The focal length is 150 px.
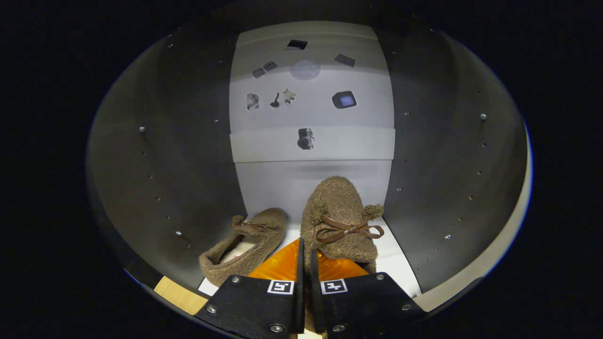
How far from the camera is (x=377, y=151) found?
0.286m

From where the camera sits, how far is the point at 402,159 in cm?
25.1

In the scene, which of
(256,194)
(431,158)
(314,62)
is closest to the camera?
(431,158)

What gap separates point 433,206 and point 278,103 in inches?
13.24

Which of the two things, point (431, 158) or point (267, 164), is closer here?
point (431, 158)

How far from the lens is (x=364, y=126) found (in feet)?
0.895

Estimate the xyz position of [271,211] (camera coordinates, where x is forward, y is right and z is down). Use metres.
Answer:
(0.327, -0.077, 0.090)

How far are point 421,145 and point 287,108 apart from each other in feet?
0.826

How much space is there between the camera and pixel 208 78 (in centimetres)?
18.7

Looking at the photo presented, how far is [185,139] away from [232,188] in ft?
0.524

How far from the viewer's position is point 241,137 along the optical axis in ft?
0.971

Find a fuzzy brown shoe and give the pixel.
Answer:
(340, 221)

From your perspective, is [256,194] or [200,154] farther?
[256,194]

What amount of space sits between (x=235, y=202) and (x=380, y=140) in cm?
34.2

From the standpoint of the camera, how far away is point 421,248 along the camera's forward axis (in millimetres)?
163

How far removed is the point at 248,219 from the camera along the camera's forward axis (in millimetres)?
347

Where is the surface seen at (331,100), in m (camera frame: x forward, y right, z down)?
(0.262, 0.049, -0.167)

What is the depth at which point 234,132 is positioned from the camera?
292 millimetres
